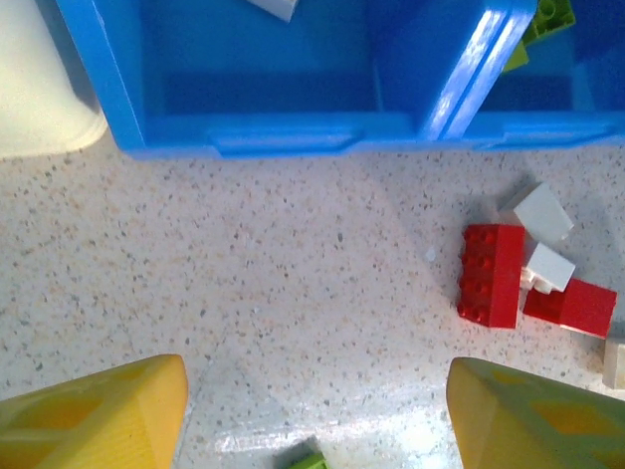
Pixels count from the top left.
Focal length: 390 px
| direct distance the tray near x=282, y=125–the spot at pixel x=35, y=257 | 15 cm |
| direct distance the spot at pixel x=510, y=235–the spot at pixel x=213, y=136 | 18 cm |
| direct distance the spot at pixel x=373, y=232–the spot at pixel x=326, y=17 | 14 cm |
